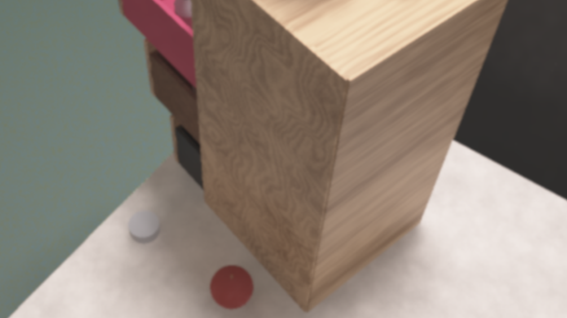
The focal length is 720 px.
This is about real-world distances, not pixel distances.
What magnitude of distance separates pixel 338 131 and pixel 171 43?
0.418m

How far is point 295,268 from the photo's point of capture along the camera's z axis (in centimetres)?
123.7

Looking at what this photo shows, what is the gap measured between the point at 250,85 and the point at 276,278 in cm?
46.9

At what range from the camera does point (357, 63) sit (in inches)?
32.34

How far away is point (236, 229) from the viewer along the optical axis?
137.8 centimetres

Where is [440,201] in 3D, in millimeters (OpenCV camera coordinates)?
(318, 85, 1474)

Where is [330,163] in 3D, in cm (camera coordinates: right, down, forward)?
(6.1, 0.6, 93.8)

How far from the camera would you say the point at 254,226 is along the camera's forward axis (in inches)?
50.84

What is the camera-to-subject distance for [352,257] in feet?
4.205

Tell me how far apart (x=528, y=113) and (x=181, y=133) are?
811mm

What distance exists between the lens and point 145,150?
2.669 metres

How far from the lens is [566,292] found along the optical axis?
1.369m

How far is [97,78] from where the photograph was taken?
9.390ft

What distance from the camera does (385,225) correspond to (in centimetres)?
128.5

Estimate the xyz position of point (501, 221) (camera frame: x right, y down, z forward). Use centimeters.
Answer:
(43.4, 12.5, 145.2)
